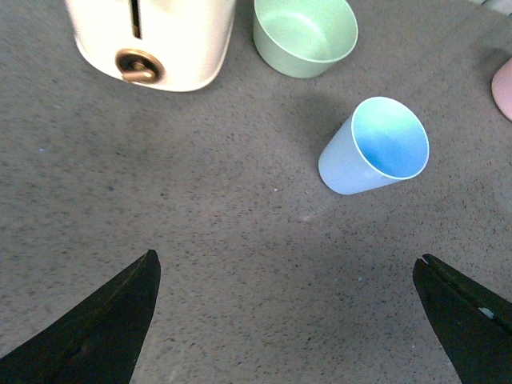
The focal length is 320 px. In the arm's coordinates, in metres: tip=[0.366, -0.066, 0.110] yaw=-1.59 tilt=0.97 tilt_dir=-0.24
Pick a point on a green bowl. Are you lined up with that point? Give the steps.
Green bowl: pixel (302, 36)
Spot straight below the gripper: (193, 305)
Error right in the image ≈ 0.099 m
Error up in the image ≈ 0.313 m
Image right, in the arm's axes = (cos(yaw), sin(yaw)) = (cos(-1.59), sin(-1.59)) = (-0.019, -1.000)
Image up, in the arm's axes = (-sin(yaw), cos(yaw)) = (1.000, -0.019)
Move = error right · image right + error up · image up = 0.099 · (-0.019, -1.000) + 0.313 · (1.000, -0.019) = (0.311, -0.105) m
Goal = tip + move = (0.366, -0.066) + (0.311, -0.105) = (0.677, -0.171) m
Length of the move = √(0.311² + (-0.105)²) = 0.328 m
Lined up (within 0.02 m)? 0.328 ≥ 0.02, so no
